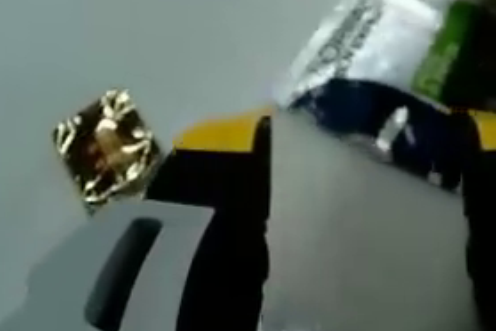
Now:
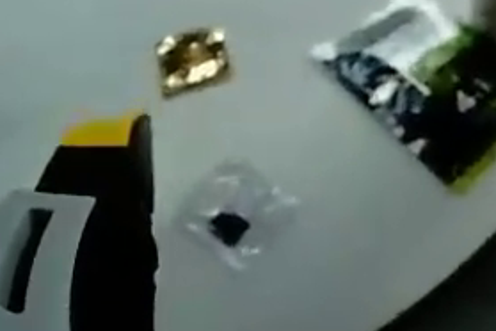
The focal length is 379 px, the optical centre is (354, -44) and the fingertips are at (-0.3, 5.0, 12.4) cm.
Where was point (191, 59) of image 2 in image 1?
[103, 152]
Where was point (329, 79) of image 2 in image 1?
[307, 125]
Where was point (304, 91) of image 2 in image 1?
[284, 154]
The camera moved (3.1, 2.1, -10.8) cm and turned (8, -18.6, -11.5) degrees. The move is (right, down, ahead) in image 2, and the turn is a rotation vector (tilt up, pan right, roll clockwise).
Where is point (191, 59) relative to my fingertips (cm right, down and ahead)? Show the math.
Match in image 1: (103, 152)
Lens distortion: too large to triangulate
Estimated depth ≈ 29.0 cm
Right of the camera ≈ -13.8 cm
Down from the camera ≈ 8.7 cm
Offset = (right, down, depth) − fingertips = (-13.8, 8.7, 29.0) − (-0.3, 5.0, 12.4) = (-13.5, 3.7, 16.6) cm
Between the fingers? no
